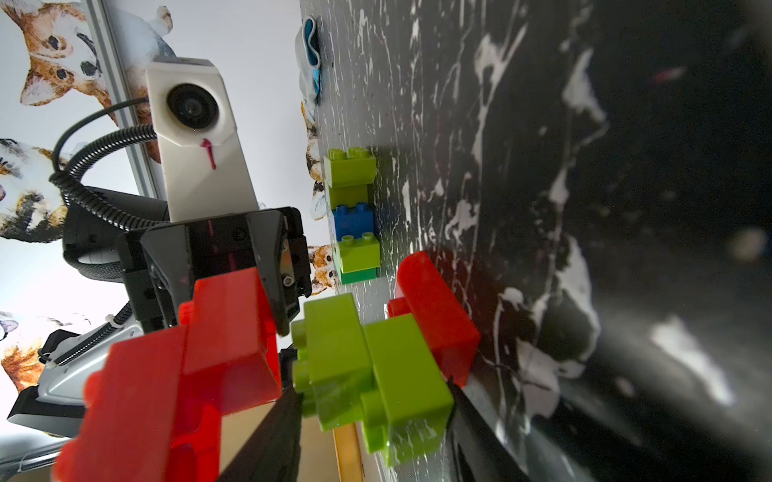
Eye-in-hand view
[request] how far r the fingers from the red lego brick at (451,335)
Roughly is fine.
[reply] ~0.03 metres
